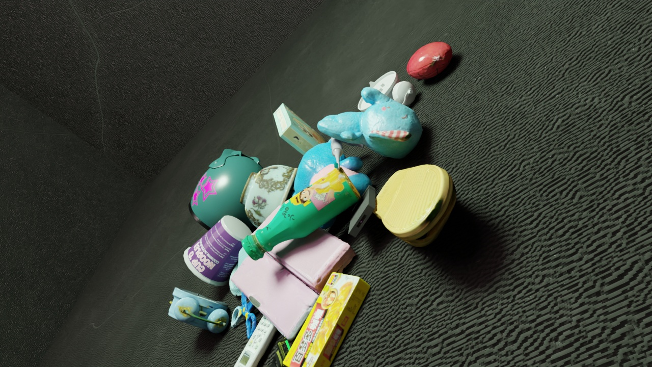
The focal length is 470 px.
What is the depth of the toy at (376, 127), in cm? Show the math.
Edges: (325, 117), (414, 147)
Actual size ≈ 16.5 cm
Size in the image = √((414 − 325)² + (147 − 117)²) = 94 px
Depth = focal length × actual size / size in the image = 470 × 16.5 / 94 = 82.5 cm
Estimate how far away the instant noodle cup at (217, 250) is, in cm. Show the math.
Edges: (231, 215), (200, 279)
Actual size ≈ 16.0 cm
Size in the image = √((231 − 200)² + (279 − 215)²) = 71 px
Depth = focal length × actual size / size in the image = 470 × 16.0 / 71 = 105.9 cm
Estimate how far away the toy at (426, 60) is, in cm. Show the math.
Edges: (408, 60), (451, 60)
Actual size ≈ 8.5 cm
Size in the image = 451 − 408 = 43 px
Depth = focal length × actual size / size in the image = 470 × 8.5 / 43 = 92.9 cm
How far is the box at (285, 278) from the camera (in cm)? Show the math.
Edges: (348, 243), (280, 333)
Actual size ≈ 19.5 cm
Size in the image = √((348 − 280)² + (333 − 243)²) = 113 px
Depth = focal length × actual size / size in the image = 470 × 19.5 / 113 = 81.1 cm
